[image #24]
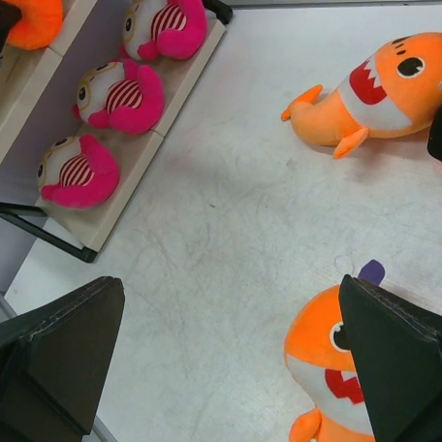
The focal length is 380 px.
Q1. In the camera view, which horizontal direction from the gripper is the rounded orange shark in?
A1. right

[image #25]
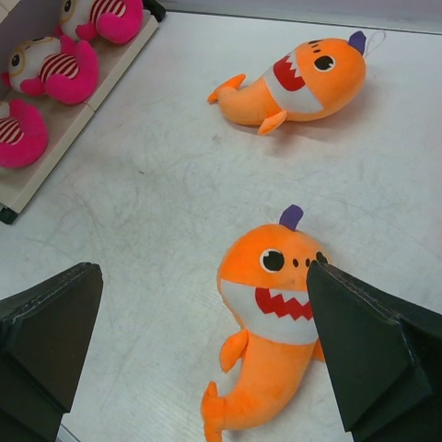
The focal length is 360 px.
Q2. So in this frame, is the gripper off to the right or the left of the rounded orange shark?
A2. left

